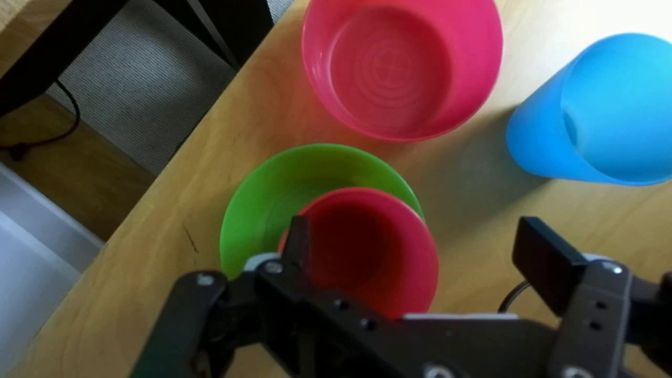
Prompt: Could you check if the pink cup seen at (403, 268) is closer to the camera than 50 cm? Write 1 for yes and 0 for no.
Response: 1

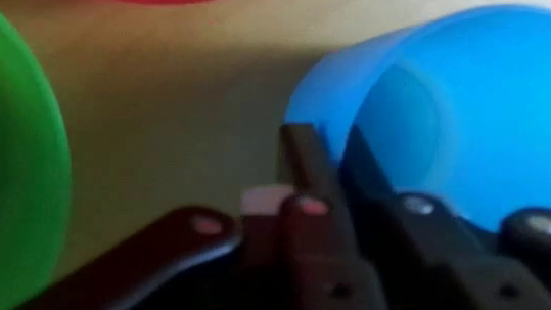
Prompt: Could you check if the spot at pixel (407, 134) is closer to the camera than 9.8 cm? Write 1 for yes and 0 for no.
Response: 0

